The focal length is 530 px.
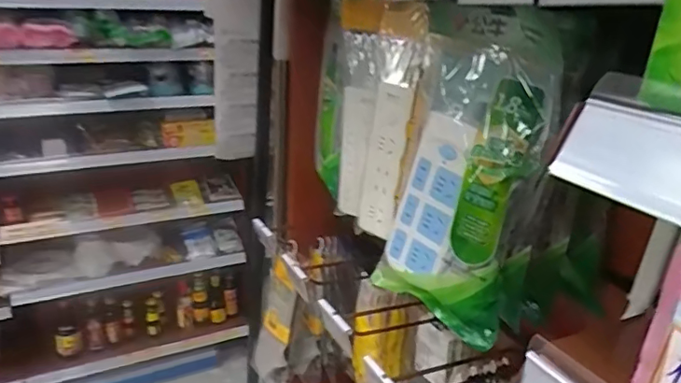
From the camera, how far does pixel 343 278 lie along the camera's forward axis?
885 millimetres

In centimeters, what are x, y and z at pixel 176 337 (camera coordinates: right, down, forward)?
(-82.9, 74.0, 270.4)

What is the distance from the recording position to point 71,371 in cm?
240.2

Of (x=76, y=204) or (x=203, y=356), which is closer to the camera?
(x=76, y=204)

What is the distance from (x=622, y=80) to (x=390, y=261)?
14.41 inches

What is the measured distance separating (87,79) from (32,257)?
0.82 m

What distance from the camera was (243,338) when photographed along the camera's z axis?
279.1cm

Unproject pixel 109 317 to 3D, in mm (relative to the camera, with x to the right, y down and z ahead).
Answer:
(-1073, 584, 2483)

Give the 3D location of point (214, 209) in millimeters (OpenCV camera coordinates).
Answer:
(-601, 87, 2541)

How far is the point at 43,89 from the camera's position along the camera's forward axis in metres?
2.17

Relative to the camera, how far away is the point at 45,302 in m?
2.35

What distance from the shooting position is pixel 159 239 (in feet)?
8.59

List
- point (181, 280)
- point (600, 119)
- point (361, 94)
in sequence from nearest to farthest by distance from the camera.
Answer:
point (600, 119), point (361, 94), point (181, 280)

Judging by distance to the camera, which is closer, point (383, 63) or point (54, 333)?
point (383, 63)

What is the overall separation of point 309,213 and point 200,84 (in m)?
1.62

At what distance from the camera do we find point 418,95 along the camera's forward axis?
58.5 centimetres

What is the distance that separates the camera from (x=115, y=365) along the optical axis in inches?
101.44

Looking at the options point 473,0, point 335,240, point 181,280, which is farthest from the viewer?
point 181,280

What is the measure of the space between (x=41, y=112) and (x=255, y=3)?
4.989ft

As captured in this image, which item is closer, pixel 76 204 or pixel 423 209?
pixel 423 209

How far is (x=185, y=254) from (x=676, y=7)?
252.7cm

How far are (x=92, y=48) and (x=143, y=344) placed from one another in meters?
1.43

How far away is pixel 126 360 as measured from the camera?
8.529 ft
